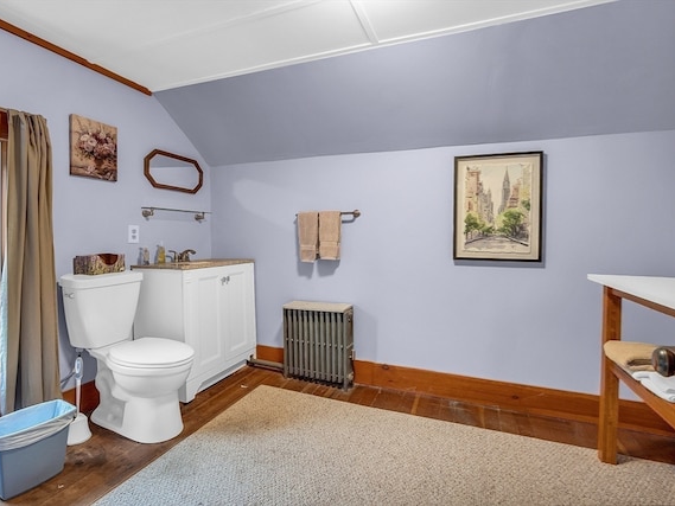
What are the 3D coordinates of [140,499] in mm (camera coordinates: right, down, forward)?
(-782, 979, 1419)

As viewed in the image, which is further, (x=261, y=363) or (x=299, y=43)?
(x=261, y=363)

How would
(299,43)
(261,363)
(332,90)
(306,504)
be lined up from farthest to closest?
1. (261,363)
2. (332,90)
3. (299,43)
4. (306,504)

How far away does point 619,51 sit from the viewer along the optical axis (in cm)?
171

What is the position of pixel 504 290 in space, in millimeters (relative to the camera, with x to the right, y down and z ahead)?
(1035, 236, 2262)

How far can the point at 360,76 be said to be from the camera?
209 centimetres

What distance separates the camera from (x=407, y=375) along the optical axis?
97.6 inches

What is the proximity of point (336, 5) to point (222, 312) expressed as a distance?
1940 millimetres

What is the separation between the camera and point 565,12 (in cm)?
162

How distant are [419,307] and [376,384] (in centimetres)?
63

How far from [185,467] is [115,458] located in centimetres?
37

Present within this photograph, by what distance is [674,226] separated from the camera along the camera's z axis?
1.96 metres

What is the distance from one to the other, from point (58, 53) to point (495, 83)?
2.37m

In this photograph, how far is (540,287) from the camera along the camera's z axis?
7.19 feet

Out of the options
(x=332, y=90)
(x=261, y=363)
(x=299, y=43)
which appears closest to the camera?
(x=299, y=43)

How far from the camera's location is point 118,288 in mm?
2002

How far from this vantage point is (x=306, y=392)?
242cm

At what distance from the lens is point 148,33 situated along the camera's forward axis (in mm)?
1782

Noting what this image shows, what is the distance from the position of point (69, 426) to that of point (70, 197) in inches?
47.5

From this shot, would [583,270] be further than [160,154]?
No

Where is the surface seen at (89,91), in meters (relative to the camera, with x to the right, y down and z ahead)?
(-1.46, -0.95, 2.10)

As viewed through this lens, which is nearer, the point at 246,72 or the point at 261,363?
the point at 246,72

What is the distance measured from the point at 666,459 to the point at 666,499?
0.38 meters
